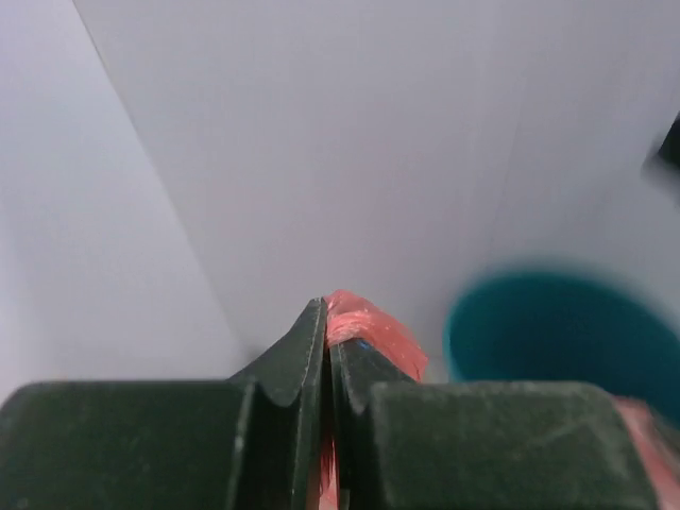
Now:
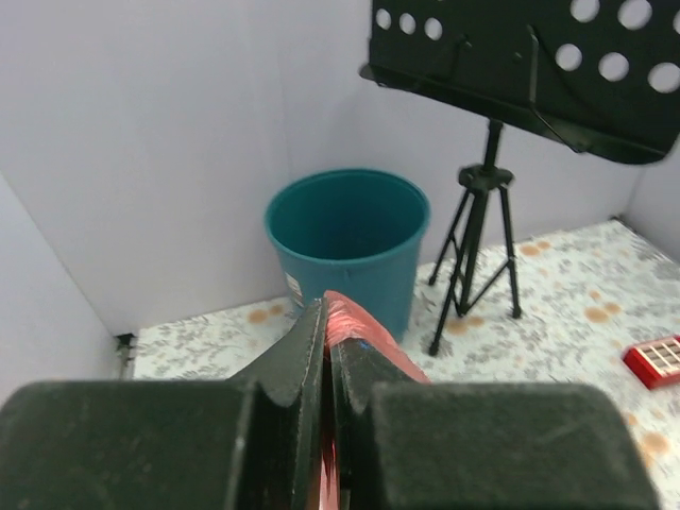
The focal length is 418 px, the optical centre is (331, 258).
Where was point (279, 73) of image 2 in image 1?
[514, 146]
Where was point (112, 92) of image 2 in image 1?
[298, 143]
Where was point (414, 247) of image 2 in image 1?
hidden
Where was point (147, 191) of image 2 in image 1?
[312, 247]
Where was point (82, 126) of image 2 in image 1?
[259, 173]
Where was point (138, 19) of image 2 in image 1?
[348, 65]
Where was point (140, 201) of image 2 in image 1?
[303, 254]
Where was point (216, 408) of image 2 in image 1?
on the gripper
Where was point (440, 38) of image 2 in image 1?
out of view
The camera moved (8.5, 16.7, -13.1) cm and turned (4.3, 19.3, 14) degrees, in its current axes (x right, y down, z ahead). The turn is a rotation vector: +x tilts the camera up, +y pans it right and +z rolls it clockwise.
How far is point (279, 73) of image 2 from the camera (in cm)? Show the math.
Same point in image 1: (514, 146)
Lens distortion: small
Without the rotation = (514, 146) rotated by (-4.3, -19.3, -14) degrees = (337, 165)
Shift in y = 165 - 73 = 92 px
Pixels from centre = 165 - 258 = -93 px
Depth = (focal length * move down - pixels from centre * move ahead) / shift = (418 * 16.7 - (-93) * (-13.1)) / 92 = (6980.6 - 1218.3) / 92 = 5762.3 / 92 = 62.6 cm
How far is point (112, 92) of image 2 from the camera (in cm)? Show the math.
Same point in image 1: (298, 143)
Lens distortion: small
Without the rotation = (298, 143) rotated by (-4.3, -19.3, -14) degrees = (123, 197)
Shift in y = 197 - 92 = 105 px
Pixels from centre = 197 - 258 = -61 px
Depth = (focal length * move down - pixels from centre * move ahead) / shift = (418 * 16.7 - (-61) * (-13.1)) / 105 = (6980.6 - 799.1) / 105 = 6181.5 / 105 = 58.9 cm
